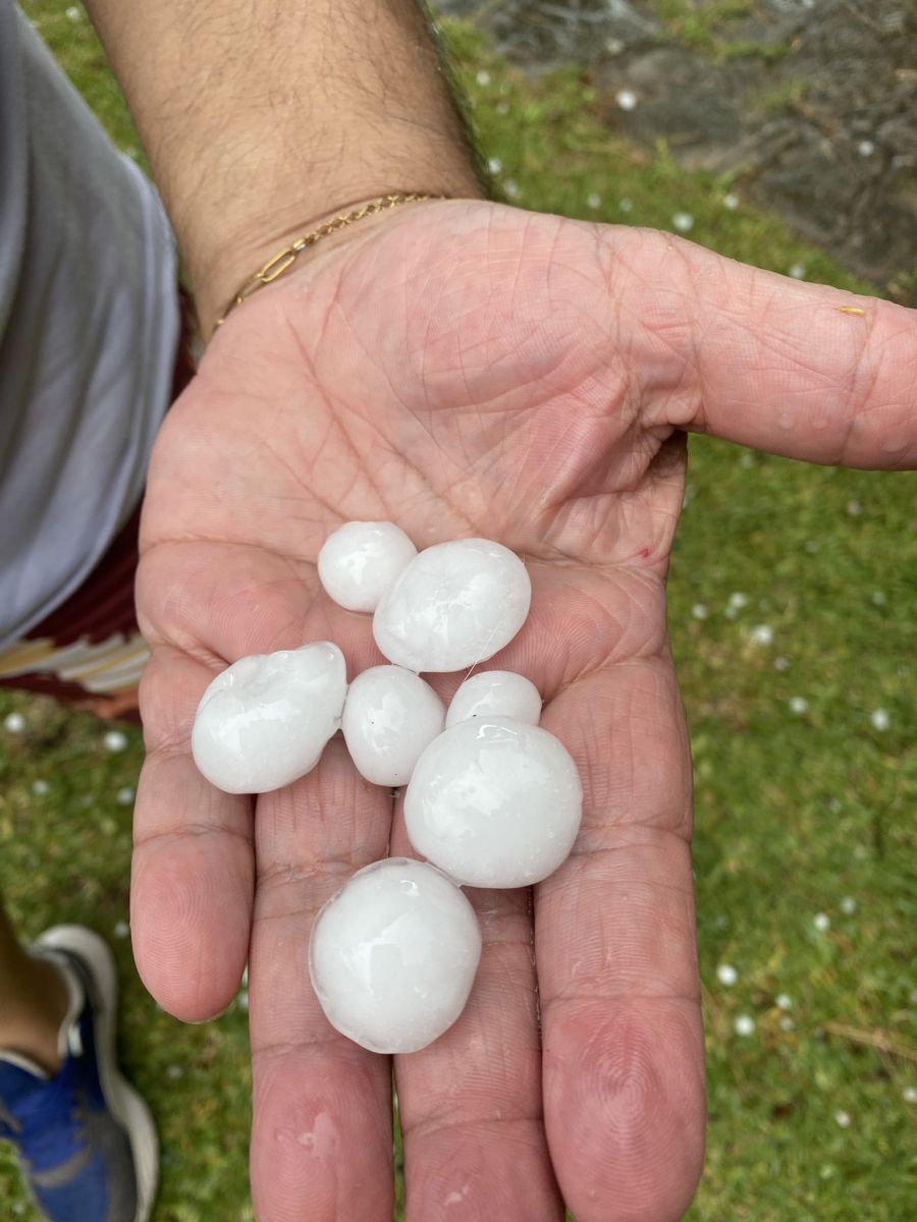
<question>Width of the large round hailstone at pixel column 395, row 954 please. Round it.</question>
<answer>The large round hailstone at pixel column 395, row 954: about 3 centimetres.</answer>
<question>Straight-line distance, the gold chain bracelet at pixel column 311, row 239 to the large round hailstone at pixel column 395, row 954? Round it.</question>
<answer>I get 15 centimetres.</answer>
